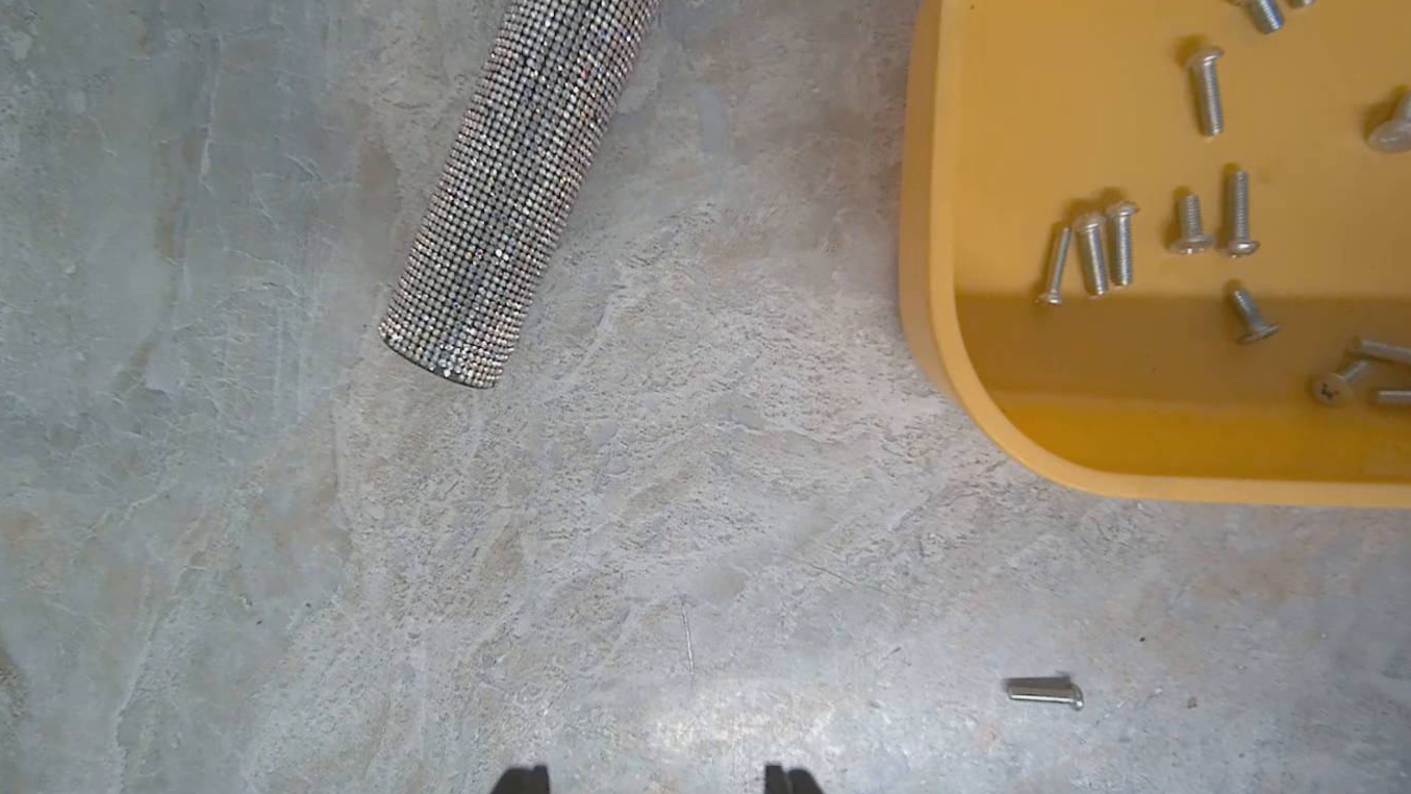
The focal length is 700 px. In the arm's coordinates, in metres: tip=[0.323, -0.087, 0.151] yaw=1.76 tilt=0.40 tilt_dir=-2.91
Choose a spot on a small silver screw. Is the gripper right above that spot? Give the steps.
Small silver screw: at (1239, 246)
Where the gripper would land: (673, 521)
Gap right in the picture ≈ 0.171 m
Gap up in the picture ≈ 0.082 m
Picture right, in the arm's axes = (cos(yaw), sin(yaw)) = (cos(1.76), sin(1.76)) = (-0.188, 0.982)
Picture up, in the arm's axes = (-sin(yaw), cos(yaw)) = (-0.982, -0.188)
Move = gap right × picture right + gap up × picture up = 0.171 × (-0.188, 0.982) + 0.082 × (-0.982, -0.188) = (-0.113, 0.153) m
New position = tip + move = (0.323, -0.087) + (-0.113, 0.153) = (0.210, 0.066) m
Distance to move = √((-0.113)² + 0.153²) = 0.190 m
Lined up (within 0.02 m)? 0.190 ≥ 0.02, so no
